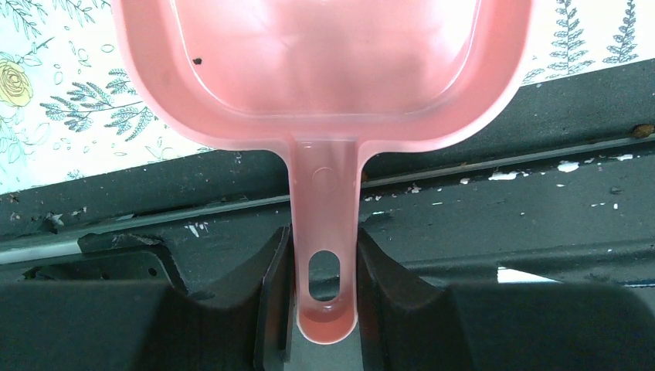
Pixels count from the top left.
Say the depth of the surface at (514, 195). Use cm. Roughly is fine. Looks like 15 cm.
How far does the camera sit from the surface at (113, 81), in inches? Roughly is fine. 7 in.
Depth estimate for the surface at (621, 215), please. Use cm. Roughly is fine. That's 14 cm.
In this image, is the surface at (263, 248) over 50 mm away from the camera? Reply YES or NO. YES
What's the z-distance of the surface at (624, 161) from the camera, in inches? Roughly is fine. 5 in from the camera.
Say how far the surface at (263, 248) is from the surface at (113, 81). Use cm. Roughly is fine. About 14 cm.
